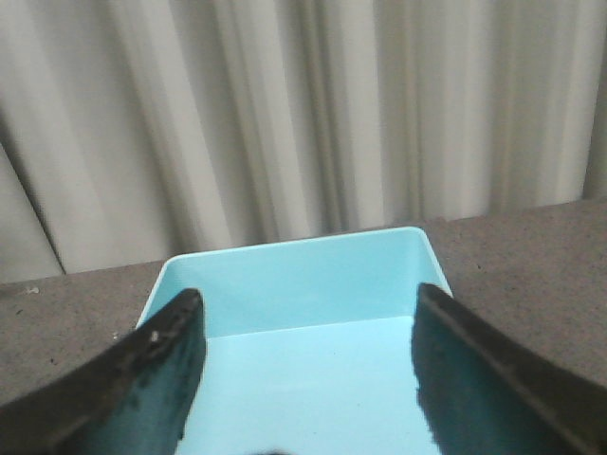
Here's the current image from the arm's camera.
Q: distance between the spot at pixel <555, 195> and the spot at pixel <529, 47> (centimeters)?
20.2
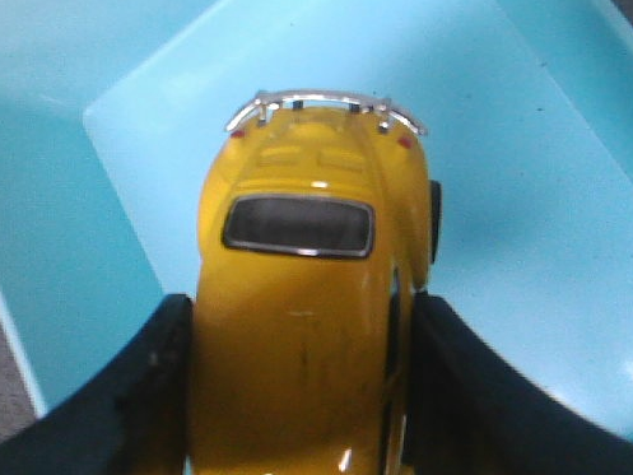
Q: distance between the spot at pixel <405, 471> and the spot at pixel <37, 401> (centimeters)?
20.8
